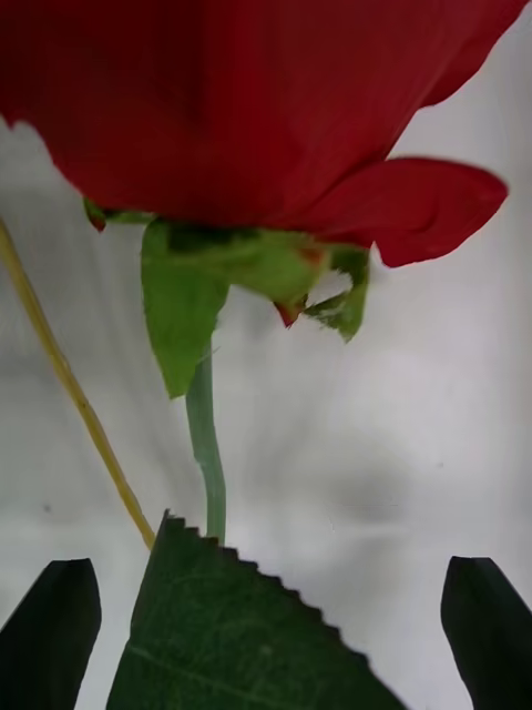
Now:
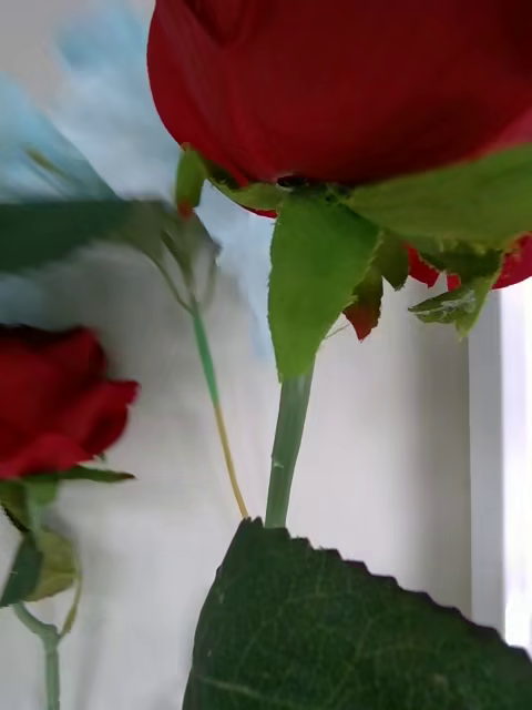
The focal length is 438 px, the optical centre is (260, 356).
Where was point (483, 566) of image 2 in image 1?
out of view
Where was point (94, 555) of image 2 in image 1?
out of view
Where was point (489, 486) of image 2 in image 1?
out of view
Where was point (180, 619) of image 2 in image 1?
[123, 582]
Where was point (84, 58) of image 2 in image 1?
out of view
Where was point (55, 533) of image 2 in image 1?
out of view
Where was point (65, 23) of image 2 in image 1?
out of view
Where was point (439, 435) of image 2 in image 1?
out of view
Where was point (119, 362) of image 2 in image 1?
out of view
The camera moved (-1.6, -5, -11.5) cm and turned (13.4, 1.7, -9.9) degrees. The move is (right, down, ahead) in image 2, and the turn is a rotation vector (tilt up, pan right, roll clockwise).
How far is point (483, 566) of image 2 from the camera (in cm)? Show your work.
In image 1: out of view, so can't triangulate
Depth: about 21.9 cm
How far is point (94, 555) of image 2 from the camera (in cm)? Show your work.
In image 1: out of view, so can't triangulate
Depth: about 22.3 cm
